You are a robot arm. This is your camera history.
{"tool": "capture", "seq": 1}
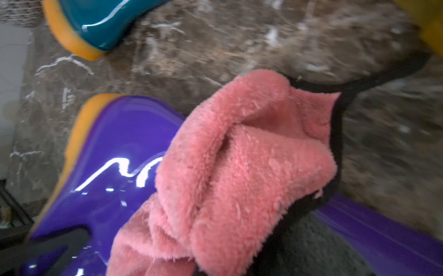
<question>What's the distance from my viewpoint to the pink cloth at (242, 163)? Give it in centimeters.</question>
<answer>about 6.8 cm</answer>
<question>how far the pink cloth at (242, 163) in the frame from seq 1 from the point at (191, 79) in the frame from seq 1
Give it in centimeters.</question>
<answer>about 14.0 cm</answer>
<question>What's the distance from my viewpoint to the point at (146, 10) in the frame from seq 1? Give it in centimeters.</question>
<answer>about 20.4 cm</answer>
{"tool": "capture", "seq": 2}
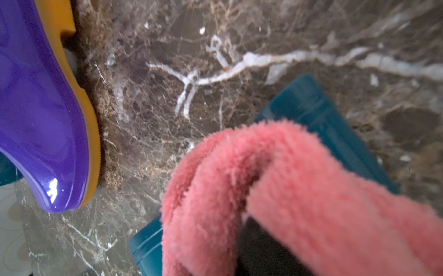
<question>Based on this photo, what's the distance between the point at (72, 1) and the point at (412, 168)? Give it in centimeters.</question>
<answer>about 30.1 cm</answer>
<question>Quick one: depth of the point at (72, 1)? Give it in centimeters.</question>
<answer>about 17.5 cm</answer>
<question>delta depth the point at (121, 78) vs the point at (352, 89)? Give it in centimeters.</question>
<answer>about 7.9 cm</answer>
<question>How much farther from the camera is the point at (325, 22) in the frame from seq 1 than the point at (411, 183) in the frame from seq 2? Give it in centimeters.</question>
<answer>6.0 cm</answer>
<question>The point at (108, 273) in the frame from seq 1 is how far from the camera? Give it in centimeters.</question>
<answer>about 11.3 cm</answer>
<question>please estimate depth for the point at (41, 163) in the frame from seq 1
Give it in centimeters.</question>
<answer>about 33.4 cm</answer>
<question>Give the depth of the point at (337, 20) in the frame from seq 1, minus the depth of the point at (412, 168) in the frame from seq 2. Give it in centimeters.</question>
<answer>5.8 cm</answer>
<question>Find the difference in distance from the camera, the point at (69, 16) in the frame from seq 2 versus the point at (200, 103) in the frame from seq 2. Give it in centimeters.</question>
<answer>about 5.2 cm</answer>
